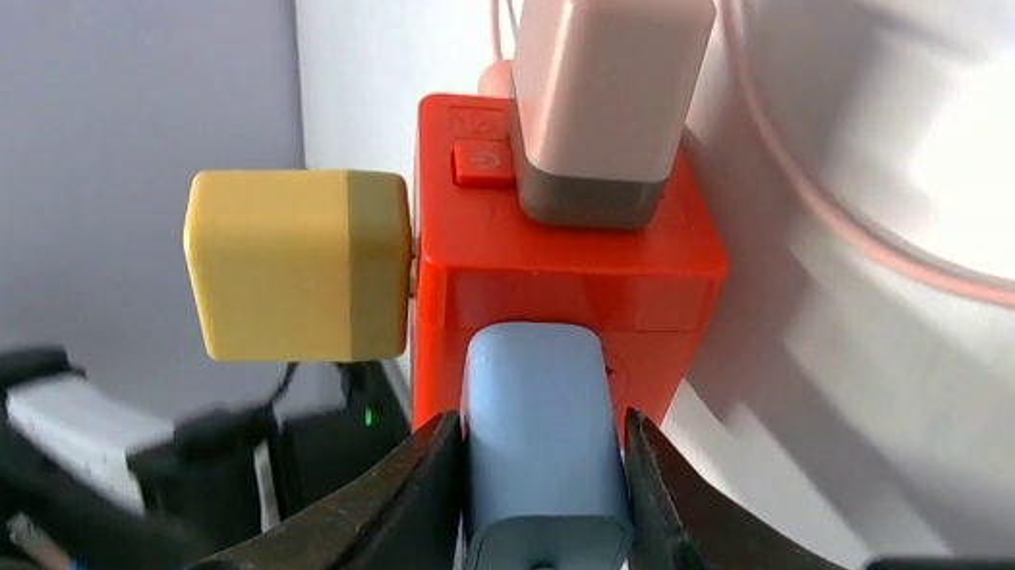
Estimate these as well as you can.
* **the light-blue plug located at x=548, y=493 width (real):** 0.025 meters
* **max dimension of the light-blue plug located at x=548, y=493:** 0.042 meters
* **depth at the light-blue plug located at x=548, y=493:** 0.121 meters
